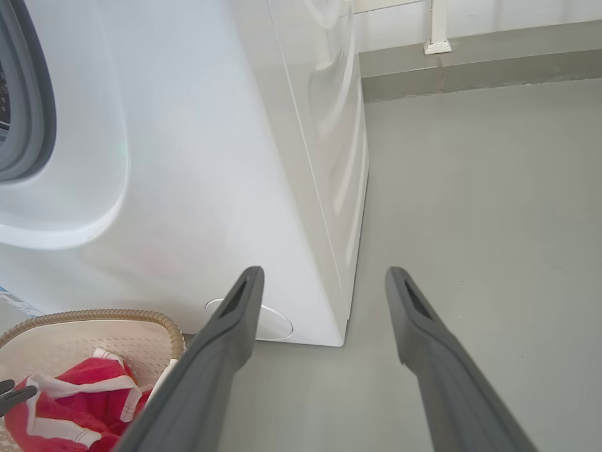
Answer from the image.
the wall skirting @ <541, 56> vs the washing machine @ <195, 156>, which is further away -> The wall skirting.
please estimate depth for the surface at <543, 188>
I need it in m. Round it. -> 0.49 meters.
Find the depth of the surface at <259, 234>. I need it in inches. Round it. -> 9 inches.
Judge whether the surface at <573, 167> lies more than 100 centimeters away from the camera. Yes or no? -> No.
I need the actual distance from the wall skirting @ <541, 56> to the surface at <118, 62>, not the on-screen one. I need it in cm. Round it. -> 91 centimeters.
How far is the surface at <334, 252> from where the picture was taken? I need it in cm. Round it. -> 32 centimeters.
